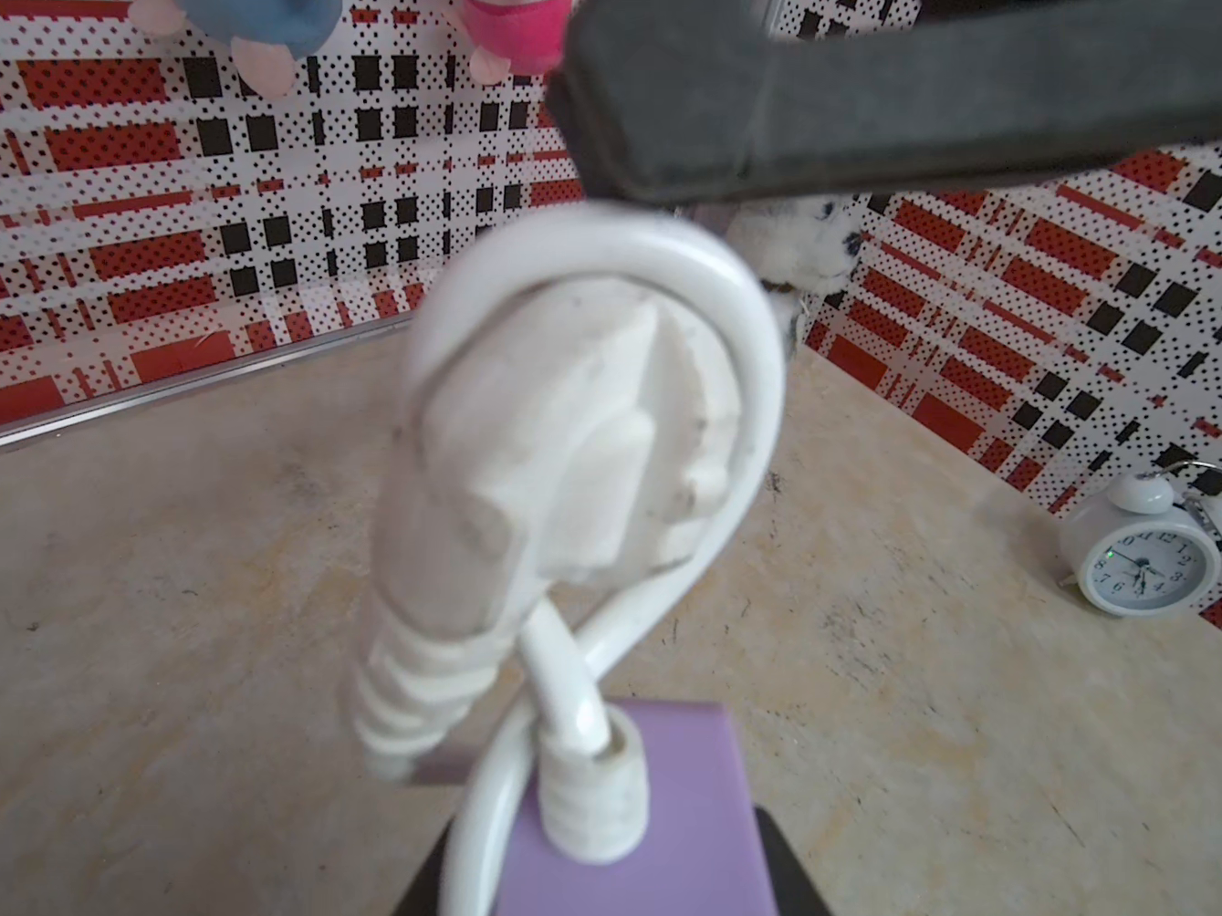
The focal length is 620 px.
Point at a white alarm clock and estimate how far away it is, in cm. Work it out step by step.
Pixel: (1146, 536)
Endpoints: (1142, 472), (1170, 612)
Apparent size = √((1170 − 1142)² + (612 − 472)²) = 143 px
Actual size ≈ 10.6 cm
Depth = focal length × actual size / apparent size = 620 × 10.6 / 143 = 46.0 cm
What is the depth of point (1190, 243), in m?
0.47
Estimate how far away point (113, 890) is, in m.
0.25
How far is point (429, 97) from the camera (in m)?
0.49
